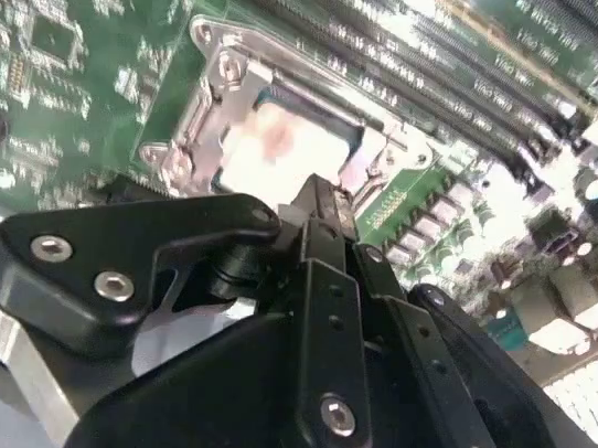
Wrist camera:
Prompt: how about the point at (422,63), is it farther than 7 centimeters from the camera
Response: Yep

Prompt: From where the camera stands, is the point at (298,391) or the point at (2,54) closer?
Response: The point at (298,391)

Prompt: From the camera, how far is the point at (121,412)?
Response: Approx. 5.6 centimeters

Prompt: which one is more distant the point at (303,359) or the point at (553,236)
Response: The point at (553,236)

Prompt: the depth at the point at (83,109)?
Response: Approx. 16.9 centimeters

